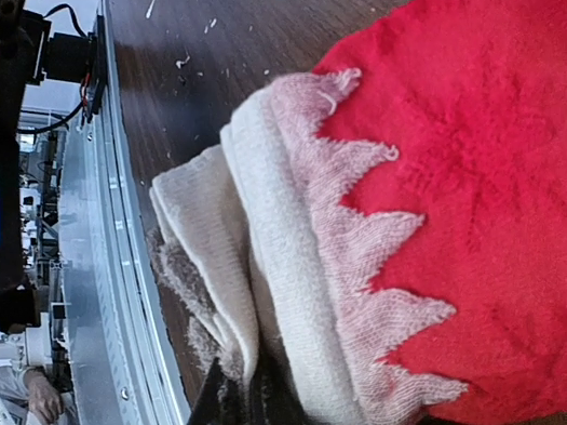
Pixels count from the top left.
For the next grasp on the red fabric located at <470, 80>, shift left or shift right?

Right

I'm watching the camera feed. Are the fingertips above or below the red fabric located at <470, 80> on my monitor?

Below

